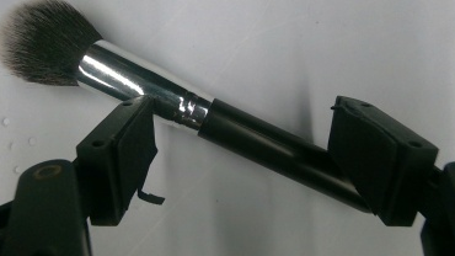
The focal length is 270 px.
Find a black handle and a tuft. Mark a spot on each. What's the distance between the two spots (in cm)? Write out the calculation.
Black handle: pixel (235, 129), depth ≈ 9.9 cm
Tuft: pixel (48, 35), depth ≈ 10.0 cm
Offset in the image plane ≈ 7.9 cm
Depth offset = 10.0 − 9.9 = 0.1 cm
Total distance = √(offset in the image plane² + depth offset²) = √(7.9² + 0.1²) = 7.9 cm
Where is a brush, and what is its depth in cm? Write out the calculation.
Pixel: (57, 53)
Opposite edges: (3, 24), (312, 144)
Size in pixels = √((312 − 3)² + (144 − 24)²) = 331 px
Physical size ≈ 12.1 cm
Depth = focal length × physical size ÷ size in pixels = 270 × 12.1 ÷ 331 = 9.9 cm
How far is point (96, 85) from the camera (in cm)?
10.5
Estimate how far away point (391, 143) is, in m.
0.07
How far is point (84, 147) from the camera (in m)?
0.07
